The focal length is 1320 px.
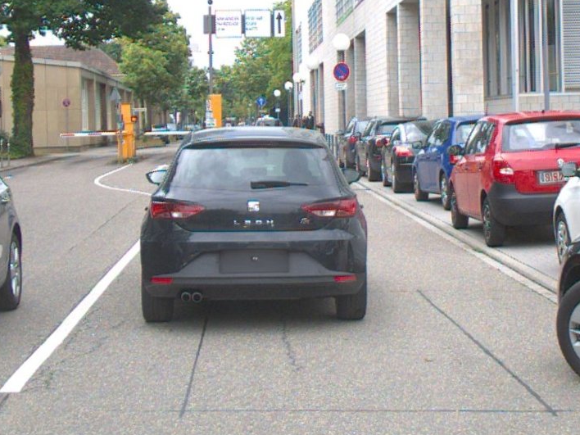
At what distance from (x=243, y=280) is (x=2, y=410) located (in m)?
2.54

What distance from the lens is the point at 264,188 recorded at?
366 inches

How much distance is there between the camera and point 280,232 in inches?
362

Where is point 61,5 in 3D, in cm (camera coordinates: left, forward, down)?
(962, 5549, -852)

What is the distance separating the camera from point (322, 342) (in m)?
8.98

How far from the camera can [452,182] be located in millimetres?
18439

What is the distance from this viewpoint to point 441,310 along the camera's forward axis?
34.5 feet

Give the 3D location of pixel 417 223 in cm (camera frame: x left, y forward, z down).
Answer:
(-184, 1906, 7)

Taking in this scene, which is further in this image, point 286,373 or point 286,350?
point 286,350

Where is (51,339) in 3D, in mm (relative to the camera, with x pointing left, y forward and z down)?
(1614, 9081, 782)

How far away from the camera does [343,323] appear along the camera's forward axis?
9800mm

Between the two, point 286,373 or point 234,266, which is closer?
point 286,373

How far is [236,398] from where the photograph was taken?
7.25 meters

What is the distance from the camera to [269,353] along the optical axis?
8.56 meters

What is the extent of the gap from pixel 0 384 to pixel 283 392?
1.65 meters

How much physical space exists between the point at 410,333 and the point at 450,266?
4419 millimetres

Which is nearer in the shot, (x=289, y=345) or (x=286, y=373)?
(x=286, y=373)

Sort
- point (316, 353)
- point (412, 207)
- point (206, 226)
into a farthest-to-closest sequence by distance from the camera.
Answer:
point (412, 207) > point (206, 226) > point (316, 353)

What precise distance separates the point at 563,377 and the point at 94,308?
13.7 ft

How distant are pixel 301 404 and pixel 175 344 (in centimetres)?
208

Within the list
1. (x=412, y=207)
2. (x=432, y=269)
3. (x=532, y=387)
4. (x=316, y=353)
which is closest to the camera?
(x=532, y=387)

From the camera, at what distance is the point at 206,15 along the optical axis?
169ft

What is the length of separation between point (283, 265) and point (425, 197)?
48.0ft
